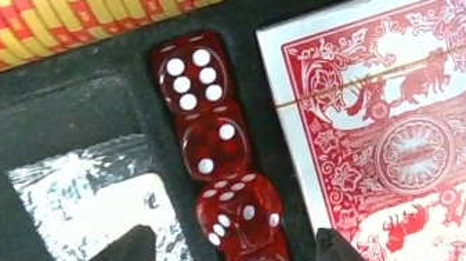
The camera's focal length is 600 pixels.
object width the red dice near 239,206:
2.2 centimeters.
